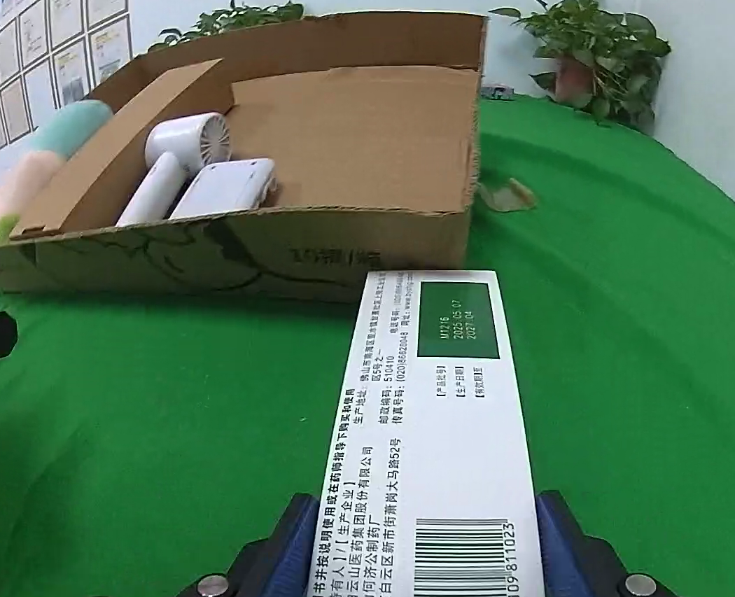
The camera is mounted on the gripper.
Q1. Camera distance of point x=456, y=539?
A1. 4 inches

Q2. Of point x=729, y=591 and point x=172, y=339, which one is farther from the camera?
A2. point x=172, y=339

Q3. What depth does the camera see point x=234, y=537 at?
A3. 6 inches

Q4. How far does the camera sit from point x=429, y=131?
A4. 14 inches

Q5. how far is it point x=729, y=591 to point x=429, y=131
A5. 15 inches

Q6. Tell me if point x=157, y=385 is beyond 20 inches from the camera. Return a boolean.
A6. false

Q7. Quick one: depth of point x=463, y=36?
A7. 16 inches

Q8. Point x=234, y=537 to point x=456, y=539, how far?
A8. 4 inches

